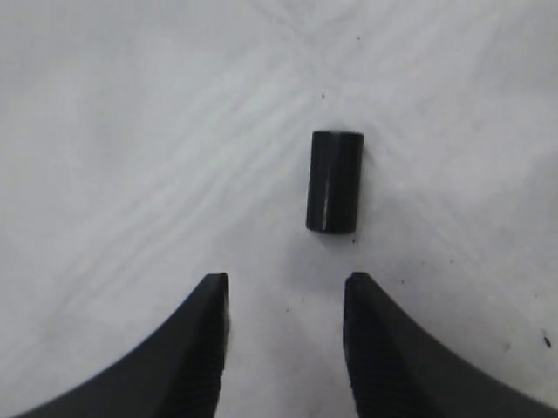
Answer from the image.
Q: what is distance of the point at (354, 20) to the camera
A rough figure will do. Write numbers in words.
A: sixteen centimetres
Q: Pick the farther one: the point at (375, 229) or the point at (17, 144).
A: the point at (17, 144)
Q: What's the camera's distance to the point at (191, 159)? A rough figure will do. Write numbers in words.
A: eighteen centimetres
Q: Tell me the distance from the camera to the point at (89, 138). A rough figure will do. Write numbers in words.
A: eighteen centimetres
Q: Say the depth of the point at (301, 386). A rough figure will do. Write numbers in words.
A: seventeen centimetres
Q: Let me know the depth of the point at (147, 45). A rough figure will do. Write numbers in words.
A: eighteen centimetres
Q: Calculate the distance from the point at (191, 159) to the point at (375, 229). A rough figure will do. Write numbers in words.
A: eight centimetres
